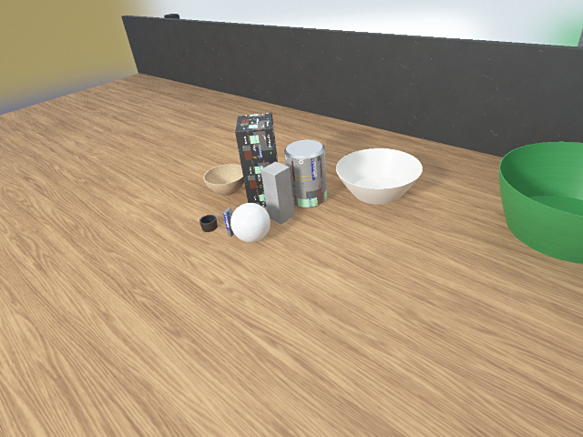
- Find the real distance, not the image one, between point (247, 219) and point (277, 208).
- 8.0 cm
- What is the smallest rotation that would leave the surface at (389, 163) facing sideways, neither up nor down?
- 32 deg
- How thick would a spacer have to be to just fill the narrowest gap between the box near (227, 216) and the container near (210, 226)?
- 3.3 cm
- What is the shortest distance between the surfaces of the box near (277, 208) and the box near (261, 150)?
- 1.4 cm
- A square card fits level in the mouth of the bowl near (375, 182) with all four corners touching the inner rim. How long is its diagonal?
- 15.7 cm
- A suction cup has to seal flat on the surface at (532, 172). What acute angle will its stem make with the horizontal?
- 17 deg
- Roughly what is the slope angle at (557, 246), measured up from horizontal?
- 71 deg
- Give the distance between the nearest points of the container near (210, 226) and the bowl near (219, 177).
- 7.5 cm
